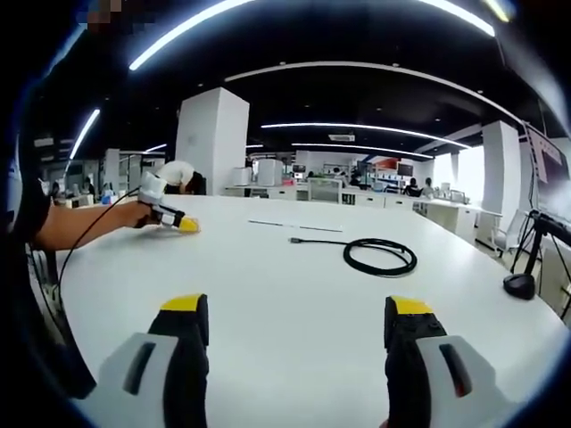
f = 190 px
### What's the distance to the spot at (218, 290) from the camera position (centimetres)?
22.7 centimetres

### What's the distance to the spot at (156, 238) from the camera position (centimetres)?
38.7 centimetres

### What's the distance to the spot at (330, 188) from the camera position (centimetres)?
233.6 centimetres

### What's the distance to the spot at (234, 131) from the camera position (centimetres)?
315.9 centimetres

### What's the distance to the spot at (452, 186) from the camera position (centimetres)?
437.6 centimetres

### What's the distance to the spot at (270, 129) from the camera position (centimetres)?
536.0 centimetres

